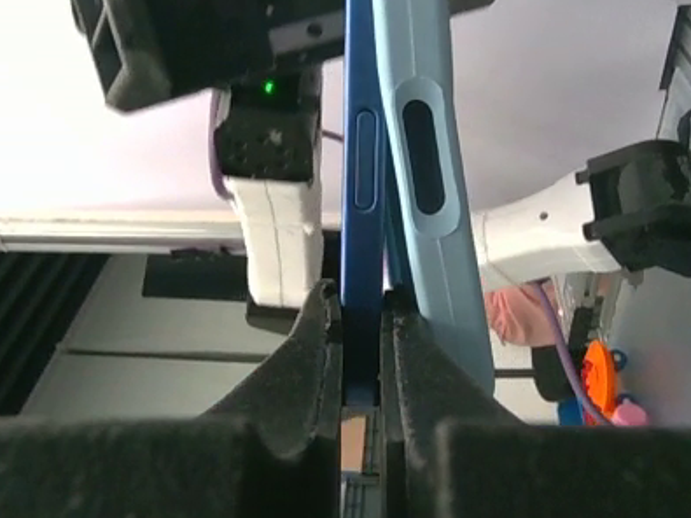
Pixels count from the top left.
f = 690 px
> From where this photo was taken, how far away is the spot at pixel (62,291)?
375.5 centimetres
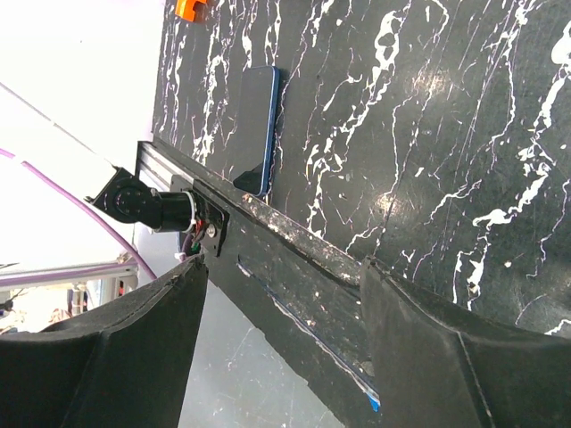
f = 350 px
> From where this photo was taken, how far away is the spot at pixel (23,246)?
69.2 centimetres
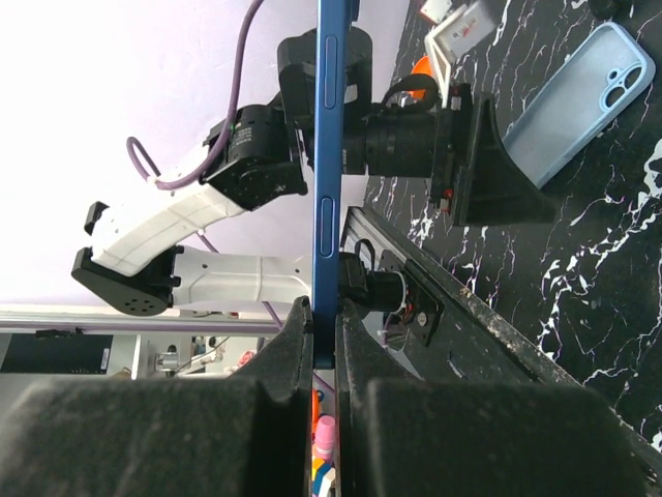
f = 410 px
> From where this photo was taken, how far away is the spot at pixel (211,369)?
148.3 centimetres
